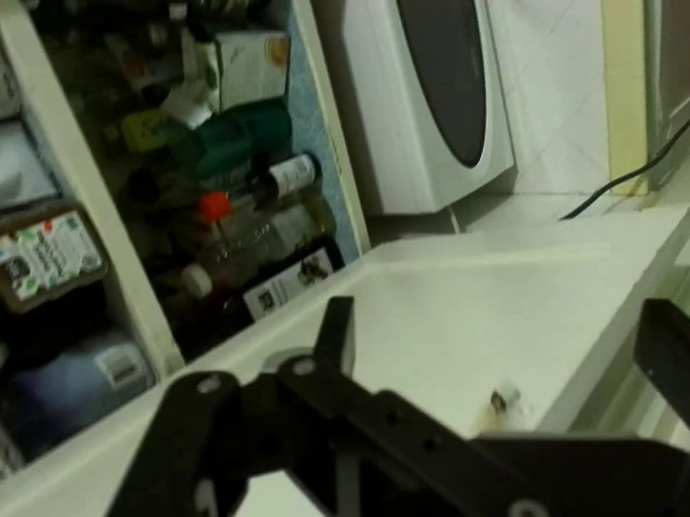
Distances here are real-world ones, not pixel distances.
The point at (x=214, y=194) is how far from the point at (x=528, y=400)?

0.463 metres.

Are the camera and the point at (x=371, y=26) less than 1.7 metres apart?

Yes.

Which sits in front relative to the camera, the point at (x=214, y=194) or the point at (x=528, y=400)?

The point at (x=528, y=400).

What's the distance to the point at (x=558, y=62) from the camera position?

0.786 metres.

